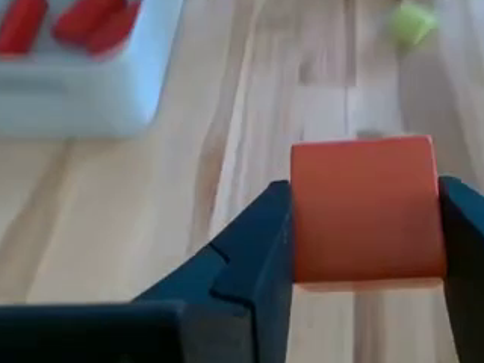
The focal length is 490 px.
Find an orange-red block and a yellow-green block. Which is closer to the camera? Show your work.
Orange-red block: at (369, 238), depth: about 10.0 cm
Yellow-green block: at (413, 23), depth: about 39.6 cm
Depths: 10.0 < 39.6
Answer: orange-red block
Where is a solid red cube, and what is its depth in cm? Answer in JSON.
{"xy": [100, 2], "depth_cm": 39.3}
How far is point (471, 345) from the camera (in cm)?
7.8
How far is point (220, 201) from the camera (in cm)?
31.0
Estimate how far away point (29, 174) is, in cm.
31.7
